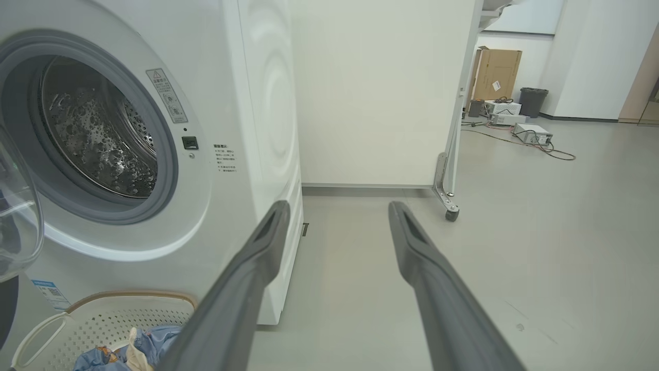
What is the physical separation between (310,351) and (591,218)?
47.61 inches

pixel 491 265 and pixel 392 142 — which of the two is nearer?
pixel 491 265

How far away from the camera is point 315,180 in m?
1.07

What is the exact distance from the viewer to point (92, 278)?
1.716ft

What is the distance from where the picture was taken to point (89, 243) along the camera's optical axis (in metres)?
0.49

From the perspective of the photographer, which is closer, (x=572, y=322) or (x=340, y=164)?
(x=572, y=322)

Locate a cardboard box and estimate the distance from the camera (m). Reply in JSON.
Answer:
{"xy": [497, 72], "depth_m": 2.518}

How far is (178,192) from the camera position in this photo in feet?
1.43

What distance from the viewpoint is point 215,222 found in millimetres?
439

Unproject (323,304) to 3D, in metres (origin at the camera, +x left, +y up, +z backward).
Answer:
(0.011, -0.317, -0.657)

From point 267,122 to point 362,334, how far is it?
518mm

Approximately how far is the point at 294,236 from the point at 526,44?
10.409ft

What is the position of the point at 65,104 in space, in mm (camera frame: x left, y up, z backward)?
(600, 179, -551)

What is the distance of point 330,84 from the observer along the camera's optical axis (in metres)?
0.91

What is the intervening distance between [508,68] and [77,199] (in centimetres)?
331.4

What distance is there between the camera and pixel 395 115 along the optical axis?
957 mm

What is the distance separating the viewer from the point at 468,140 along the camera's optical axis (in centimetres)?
190.0

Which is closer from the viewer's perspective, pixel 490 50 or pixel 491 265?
pixel 491 265
